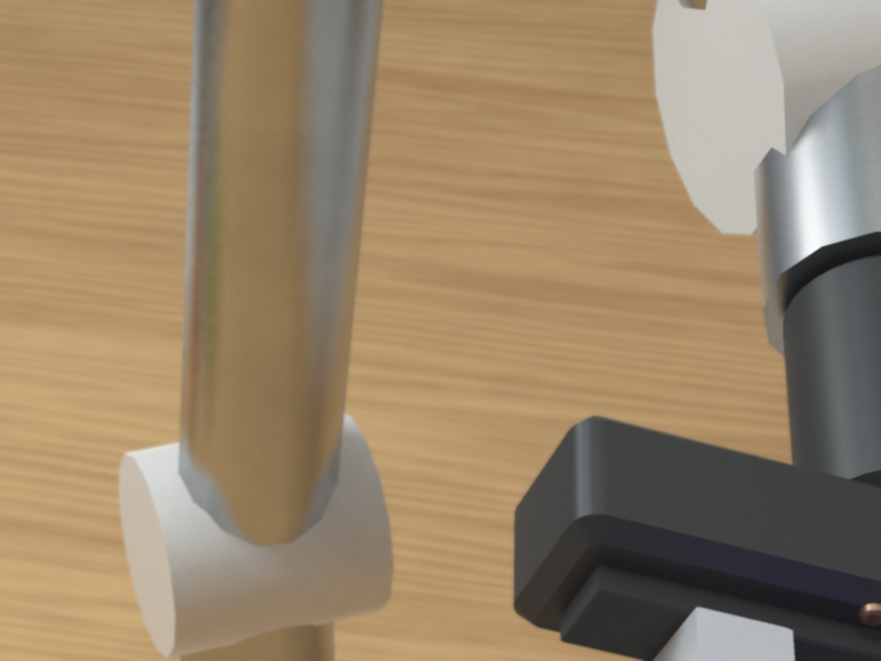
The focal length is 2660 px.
Along the viewing direction, how far away is pixel (498, 213), in feet? Roughly is fine.
Around 4 feet
delta depth pixel (58, 150) vs pixel (247, 338), in feet? Roughly is fine.
Around 2 feet
How much farther away does pixel (187, 28) sit than pixel (148, 550), in feet? Roughly is fine.
Around 2 feet
Measured from the camera, is pixel (463, 219) farther than pixel (332, 433)? Write 1 for yes and 0 for no.
1
